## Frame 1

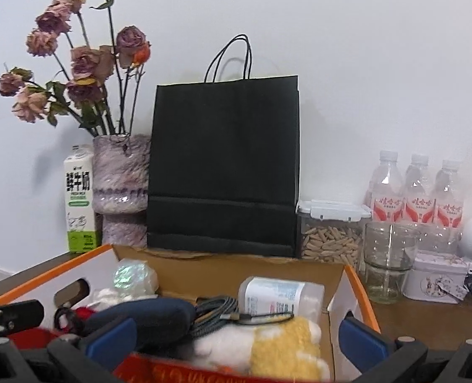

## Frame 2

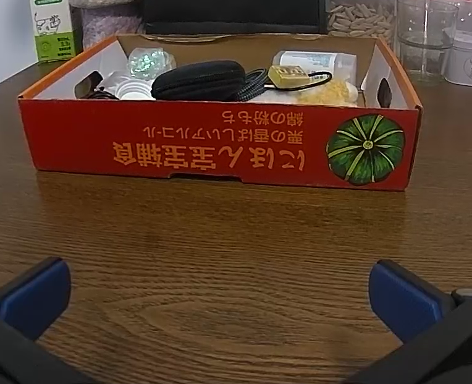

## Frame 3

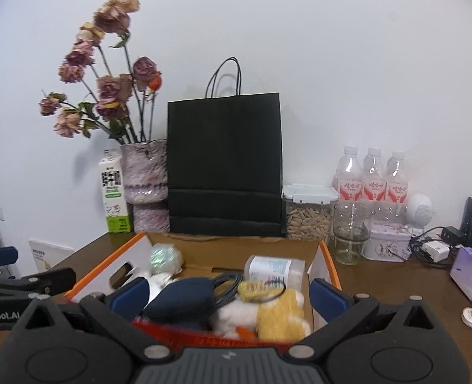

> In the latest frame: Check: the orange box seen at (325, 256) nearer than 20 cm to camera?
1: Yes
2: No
2
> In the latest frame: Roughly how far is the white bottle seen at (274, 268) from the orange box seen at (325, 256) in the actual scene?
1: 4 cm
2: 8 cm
2
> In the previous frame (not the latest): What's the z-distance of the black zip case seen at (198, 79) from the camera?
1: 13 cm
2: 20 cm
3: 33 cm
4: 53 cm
3
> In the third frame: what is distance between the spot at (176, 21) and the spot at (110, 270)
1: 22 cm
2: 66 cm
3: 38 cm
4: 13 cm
2
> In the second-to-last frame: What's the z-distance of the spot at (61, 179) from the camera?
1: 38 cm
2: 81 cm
1
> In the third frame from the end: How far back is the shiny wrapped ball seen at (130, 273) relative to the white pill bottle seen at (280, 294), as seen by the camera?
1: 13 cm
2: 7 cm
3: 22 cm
2
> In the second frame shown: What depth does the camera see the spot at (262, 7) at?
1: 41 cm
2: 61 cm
2
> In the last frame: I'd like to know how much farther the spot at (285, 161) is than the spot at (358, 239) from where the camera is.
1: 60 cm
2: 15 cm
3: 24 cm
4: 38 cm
2
